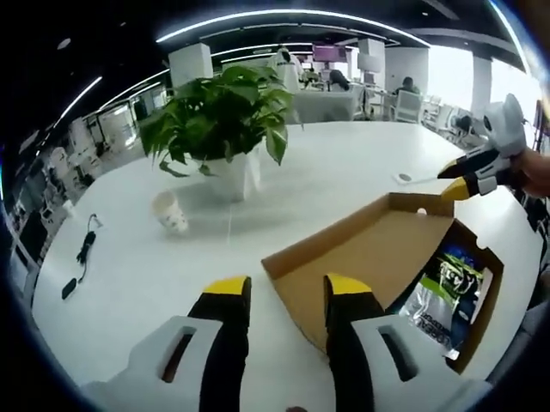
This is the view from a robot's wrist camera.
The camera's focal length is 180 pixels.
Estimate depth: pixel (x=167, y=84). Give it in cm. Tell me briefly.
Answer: From the lens, pixel (x=167, y=84) is about 391.0 cm away.
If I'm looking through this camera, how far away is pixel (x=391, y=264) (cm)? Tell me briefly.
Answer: Seen from the camera, pixel (x=391, y=264) lies at a depth of 19.7 cm.
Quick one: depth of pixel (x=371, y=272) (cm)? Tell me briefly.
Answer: Seen from the camera, pixel (x=371, y=272) lies at a depth of 20.1 cm.
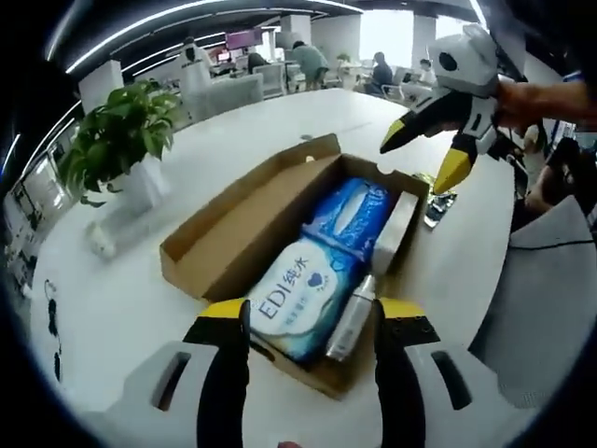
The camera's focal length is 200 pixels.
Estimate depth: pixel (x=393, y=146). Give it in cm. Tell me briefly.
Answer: From the lens, pixel (x=393, y=146) is about 21.2 cm away.
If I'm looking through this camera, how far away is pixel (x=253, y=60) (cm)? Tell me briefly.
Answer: Seen from the camera, pixel (x=253, y=60) lies at a depth of 218.1 cm.
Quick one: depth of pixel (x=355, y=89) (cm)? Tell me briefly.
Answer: Seen from the camera, pixel (x=355, y=89) lies at a depth of 319.4 cm.
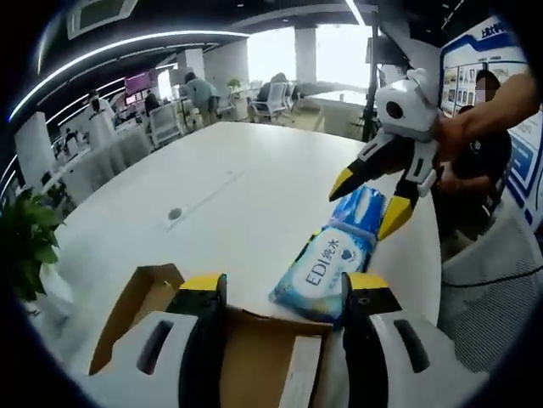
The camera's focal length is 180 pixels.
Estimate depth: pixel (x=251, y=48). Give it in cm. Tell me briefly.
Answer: From the lens, pixel (x=251, y=48) is about 402.0 cm away.
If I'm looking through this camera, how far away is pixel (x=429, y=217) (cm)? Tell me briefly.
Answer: Seen from the camera, pixel (x=429, y=217) lies at a depth of 34.4 cm.
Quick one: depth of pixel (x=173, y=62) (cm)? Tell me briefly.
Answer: Seen from the camera, pixel (x=173, y=62) lies at a depth of 414.4 cm.
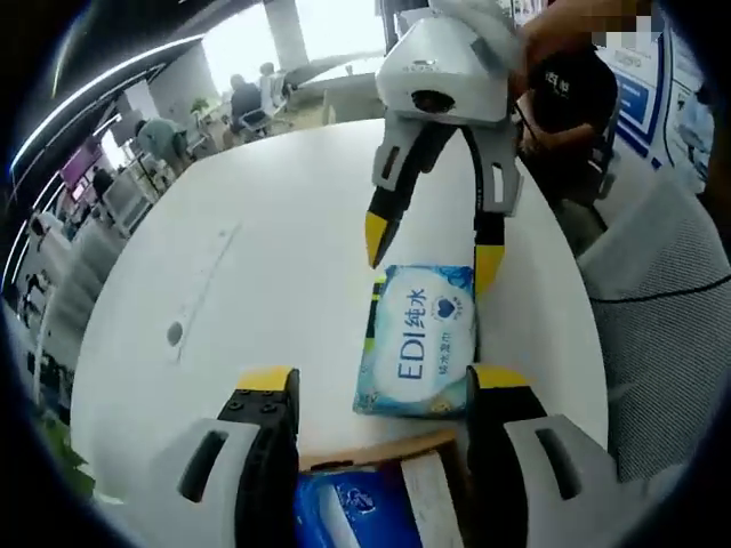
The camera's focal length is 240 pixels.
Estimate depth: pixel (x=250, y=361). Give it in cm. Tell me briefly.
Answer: From the lens, pixel (x=250, y=361) is about 24.3 cm away.
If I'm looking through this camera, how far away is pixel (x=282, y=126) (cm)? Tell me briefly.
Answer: Seen from the camera, pixel (x=282, y=126) lies at a depth of 301.2 cm.
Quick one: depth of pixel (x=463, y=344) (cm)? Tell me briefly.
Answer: Seen from the camera, pixel (x=463, y=344) lies at a depth of 16.6 cm.
